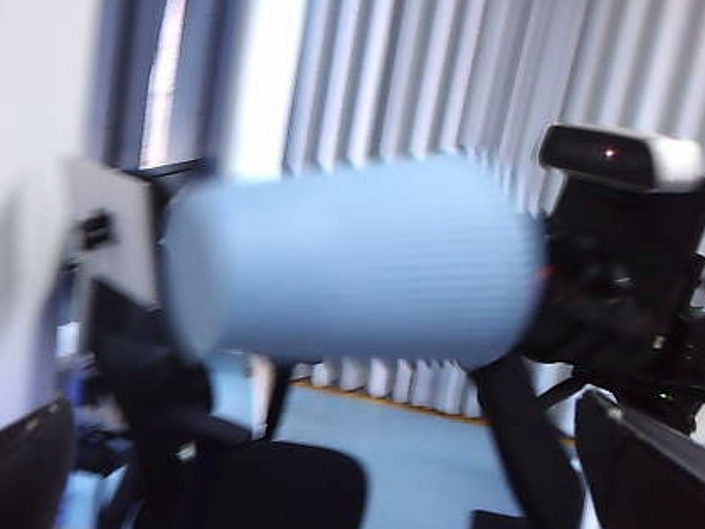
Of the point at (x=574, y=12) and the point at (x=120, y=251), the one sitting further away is the point at (x=574, y=12).
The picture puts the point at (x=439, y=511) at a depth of 8.8 ft.
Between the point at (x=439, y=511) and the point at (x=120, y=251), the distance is 5.9 ft.
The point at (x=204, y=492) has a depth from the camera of 5.7 ft.
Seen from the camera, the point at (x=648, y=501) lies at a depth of 0.4 ft.
